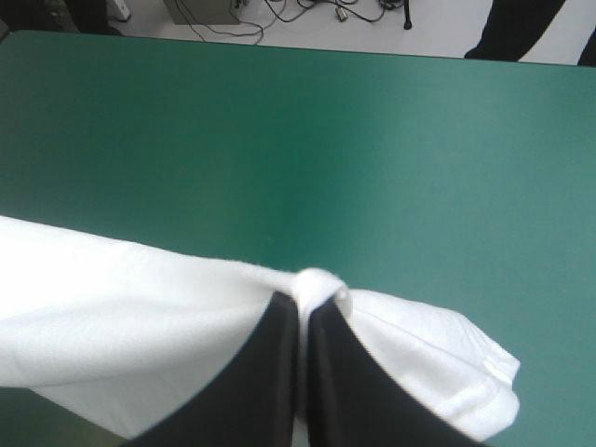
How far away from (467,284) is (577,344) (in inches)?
4.06

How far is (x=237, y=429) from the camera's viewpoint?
0.203 feet

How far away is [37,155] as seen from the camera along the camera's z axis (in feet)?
2.276

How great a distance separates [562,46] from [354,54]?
129.3cm

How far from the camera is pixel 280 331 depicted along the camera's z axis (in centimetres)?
9.4

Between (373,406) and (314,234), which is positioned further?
(314,234)

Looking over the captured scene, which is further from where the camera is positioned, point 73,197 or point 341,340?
point 73,197

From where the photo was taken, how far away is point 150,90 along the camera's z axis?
2.356ft

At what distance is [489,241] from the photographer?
479 millimetres

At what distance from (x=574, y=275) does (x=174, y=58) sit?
63.1 centimetres

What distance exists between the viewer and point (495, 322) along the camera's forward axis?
0.439m

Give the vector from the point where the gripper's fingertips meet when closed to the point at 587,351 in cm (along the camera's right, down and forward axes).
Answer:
(25.5, 10.0, 28.8)

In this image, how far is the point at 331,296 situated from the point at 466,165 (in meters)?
0.460

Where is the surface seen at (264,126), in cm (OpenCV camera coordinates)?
(-4.4, -10.4, 62.9)

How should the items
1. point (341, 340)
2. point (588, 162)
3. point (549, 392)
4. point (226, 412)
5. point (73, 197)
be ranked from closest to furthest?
point (226, 412) < point (341, 340) < point (549, 392) < point (588, 162) < point (73, 197)

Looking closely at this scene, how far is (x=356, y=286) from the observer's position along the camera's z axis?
484mm

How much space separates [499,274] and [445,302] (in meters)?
0.061

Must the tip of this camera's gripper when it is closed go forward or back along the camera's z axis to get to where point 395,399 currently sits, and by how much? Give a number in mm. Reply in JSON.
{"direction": "back", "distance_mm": 50}

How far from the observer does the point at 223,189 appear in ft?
1.928

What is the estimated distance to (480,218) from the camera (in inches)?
19.46

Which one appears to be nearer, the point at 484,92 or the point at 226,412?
the point at 226,412

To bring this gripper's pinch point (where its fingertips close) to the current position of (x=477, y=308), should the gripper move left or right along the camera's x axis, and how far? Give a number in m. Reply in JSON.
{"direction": "right", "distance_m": 0.173}

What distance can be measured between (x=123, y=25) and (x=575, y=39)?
1960mm

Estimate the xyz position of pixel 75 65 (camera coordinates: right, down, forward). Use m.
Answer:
(-0.377, -0.233, 0.792)

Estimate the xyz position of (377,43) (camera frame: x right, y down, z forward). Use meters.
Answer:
(0.325, -0.640, 1.863)

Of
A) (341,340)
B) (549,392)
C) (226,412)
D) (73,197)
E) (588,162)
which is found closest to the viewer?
(226,412)

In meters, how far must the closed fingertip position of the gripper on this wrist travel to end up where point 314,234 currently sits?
0.405
